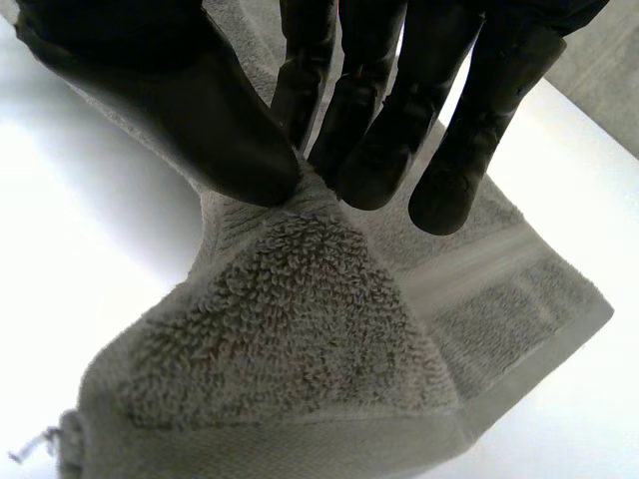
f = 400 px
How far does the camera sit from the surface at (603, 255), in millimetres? approx. 412 mm
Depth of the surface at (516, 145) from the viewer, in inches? approx. 19.3 in
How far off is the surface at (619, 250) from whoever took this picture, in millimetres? approx. 426 mm
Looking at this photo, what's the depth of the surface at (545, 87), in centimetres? approx. 63.3 cm
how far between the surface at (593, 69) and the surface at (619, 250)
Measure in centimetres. approx. 33.4 cm
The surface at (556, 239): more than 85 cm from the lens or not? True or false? false
